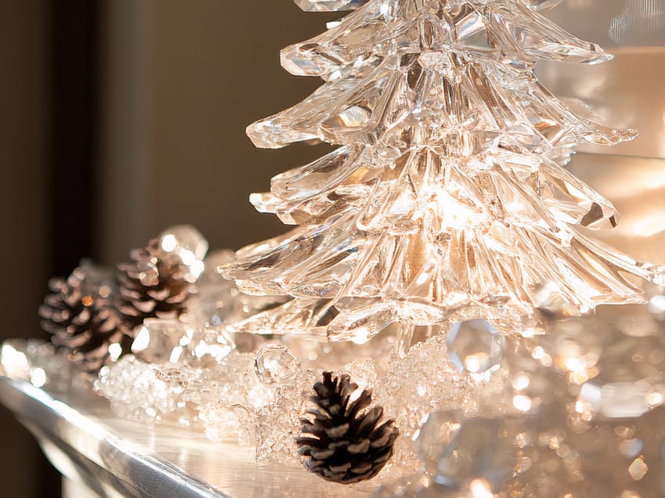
> Does the pine cone at column 82, row 315 lie beyond 200 centimeters of the camera? Reply YES or NO.
NO
> Which is at a greater distance from the camera, pixel column 156, row 384 or pixel column 346, row 407?
Pixel column 156, row 384
> From the camera, how far is pixel column 419, row 245?
73.0 centimeters
> I'd like to know the distance between the pine cone at column 82, row 315 and pixel column 156, row 384.
9.7 centimeters
> How long would a straight line from pixel column 419, row 245 to pixel column 346, row 407 be?
11.5 centimeters
> Guess how far pixel column 650, row 233 is from the lens.
80.0 centimeters
